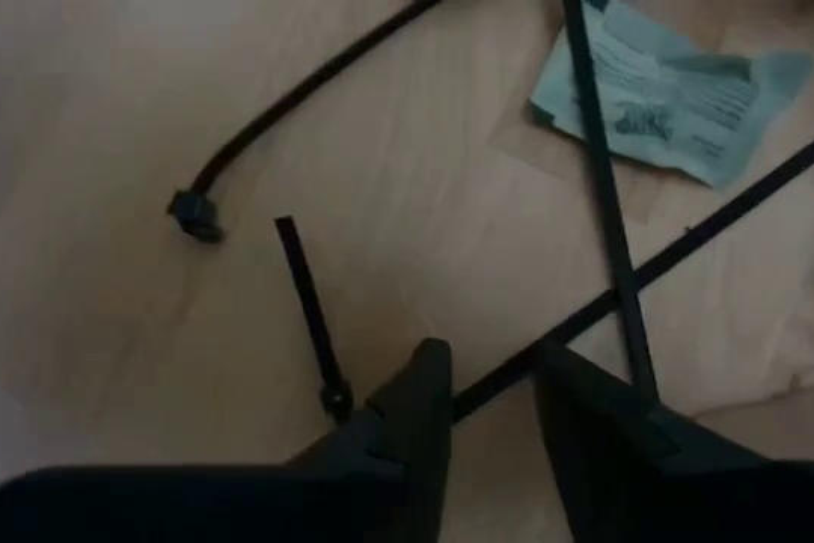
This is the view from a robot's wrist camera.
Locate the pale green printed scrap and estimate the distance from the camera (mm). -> (667, 98), 112 millimeters
